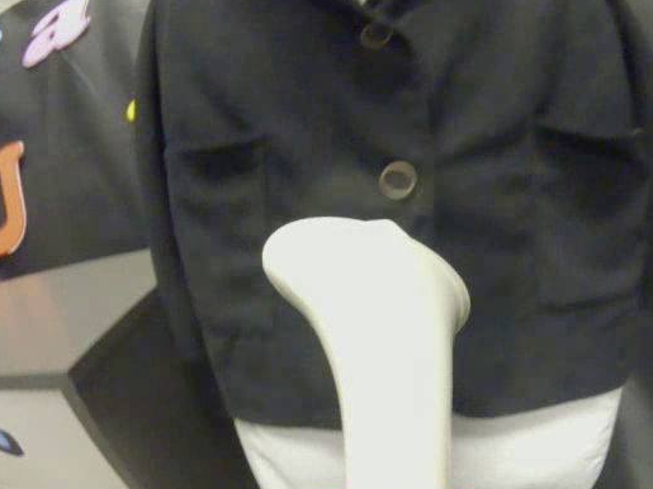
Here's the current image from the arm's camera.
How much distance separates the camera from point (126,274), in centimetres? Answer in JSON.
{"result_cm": 41}
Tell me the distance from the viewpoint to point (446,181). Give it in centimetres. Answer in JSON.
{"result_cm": 26}
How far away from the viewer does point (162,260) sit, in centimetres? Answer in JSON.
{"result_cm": 33}
